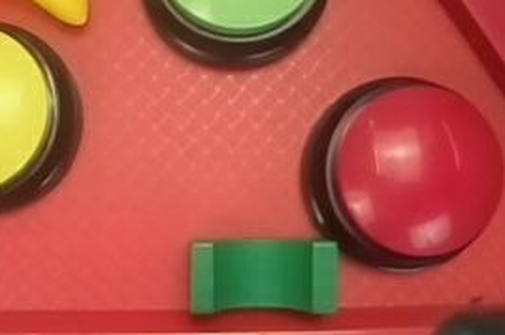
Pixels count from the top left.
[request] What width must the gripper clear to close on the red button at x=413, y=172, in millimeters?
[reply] Maybe 74 mm.
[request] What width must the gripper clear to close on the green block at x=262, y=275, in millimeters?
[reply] Maybe 31 mm.
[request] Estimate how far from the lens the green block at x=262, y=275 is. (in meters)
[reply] 0.274 m, roughly.
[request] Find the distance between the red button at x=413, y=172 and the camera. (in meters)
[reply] It's 0.252 m away.
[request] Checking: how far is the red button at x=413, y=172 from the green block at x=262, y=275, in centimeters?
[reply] Looks like 7.8 cm.
